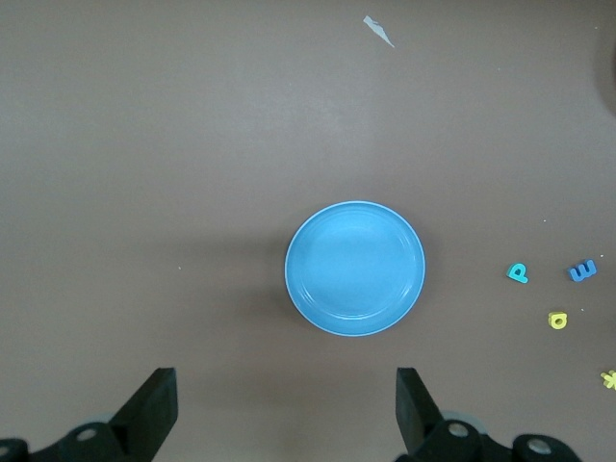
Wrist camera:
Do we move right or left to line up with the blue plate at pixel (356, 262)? Right
